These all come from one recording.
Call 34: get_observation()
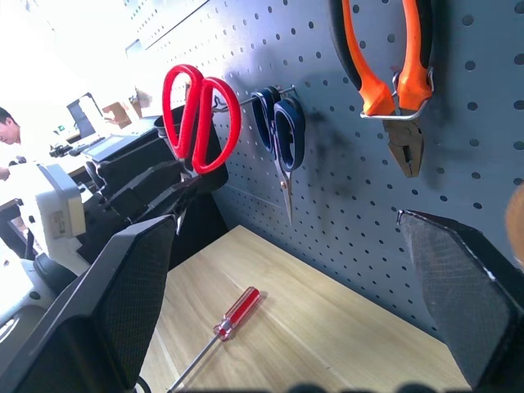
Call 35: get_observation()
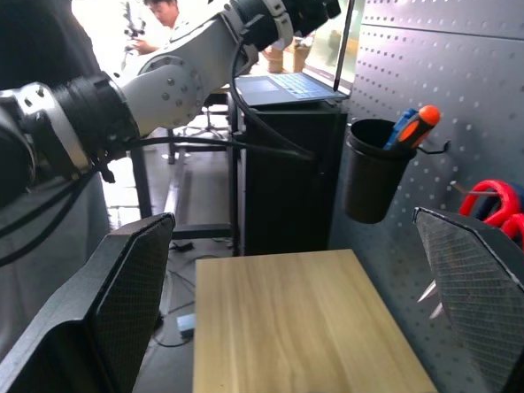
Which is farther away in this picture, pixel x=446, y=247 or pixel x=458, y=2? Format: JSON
{"estimate": "pixel x=458, y=2"}
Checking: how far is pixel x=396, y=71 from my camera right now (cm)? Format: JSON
{"estimate_cm": 49.0}
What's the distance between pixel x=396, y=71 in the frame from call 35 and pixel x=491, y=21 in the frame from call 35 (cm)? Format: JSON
{"estimate_cm": 17.4}
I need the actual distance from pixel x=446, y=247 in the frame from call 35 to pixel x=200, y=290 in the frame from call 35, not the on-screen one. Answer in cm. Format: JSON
{"estimate_cm": 49.7}
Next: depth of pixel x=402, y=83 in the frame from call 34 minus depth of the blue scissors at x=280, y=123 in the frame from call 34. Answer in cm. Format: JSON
{"estimate_cm": -10.4}
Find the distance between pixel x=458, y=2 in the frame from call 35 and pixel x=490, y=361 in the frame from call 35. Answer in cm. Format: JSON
{"estimate_cm": 40.7}
